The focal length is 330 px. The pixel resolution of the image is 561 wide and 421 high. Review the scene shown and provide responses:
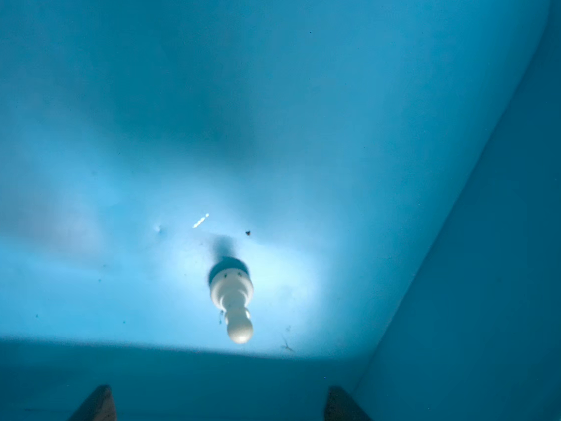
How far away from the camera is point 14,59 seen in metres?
0.07

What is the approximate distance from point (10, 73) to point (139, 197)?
4.5 cm

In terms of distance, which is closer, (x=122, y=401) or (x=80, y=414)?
(x=80, y=414)

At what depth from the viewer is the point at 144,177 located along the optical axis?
96 mm

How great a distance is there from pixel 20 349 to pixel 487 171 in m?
0.17

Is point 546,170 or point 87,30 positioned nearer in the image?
point 87,30

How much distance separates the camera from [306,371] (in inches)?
6.05

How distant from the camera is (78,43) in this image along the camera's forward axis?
76mm

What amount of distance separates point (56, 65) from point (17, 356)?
10.1 centimetres

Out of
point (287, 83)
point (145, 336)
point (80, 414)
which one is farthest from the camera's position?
point (145, 336)

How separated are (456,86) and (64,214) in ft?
0.41

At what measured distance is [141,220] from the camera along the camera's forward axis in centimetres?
10.1

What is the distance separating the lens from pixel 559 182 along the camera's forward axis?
0.10 metres

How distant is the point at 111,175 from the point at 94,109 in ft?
0.06

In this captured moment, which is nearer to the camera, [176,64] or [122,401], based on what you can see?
[176,64]

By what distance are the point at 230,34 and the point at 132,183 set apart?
48mm

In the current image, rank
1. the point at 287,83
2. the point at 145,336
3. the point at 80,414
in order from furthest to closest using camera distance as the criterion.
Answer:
the point at 145,336, the point at 287,83, the point at 80,414

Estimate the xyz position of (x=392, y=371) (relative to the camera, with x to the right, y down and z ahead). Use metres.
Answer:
(0.044, 0.062, 0.148)

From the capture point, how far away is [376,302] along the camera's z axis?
0.479 ft

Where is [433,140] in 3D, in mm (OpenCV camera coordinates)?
(48, -21, 119)

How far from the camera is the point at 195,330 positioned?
128 millimetres

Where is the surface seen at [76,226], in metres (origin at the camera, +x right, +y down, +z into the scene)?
(-0.064, 0.005, 0.096)

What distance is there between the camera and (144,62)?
0.270ft
